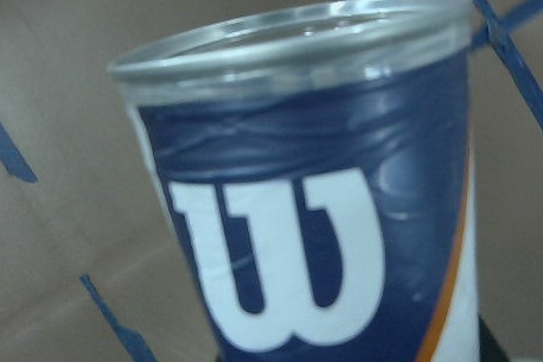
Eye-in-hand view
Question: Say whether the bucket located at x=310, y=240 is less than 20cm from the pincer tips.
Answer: yep

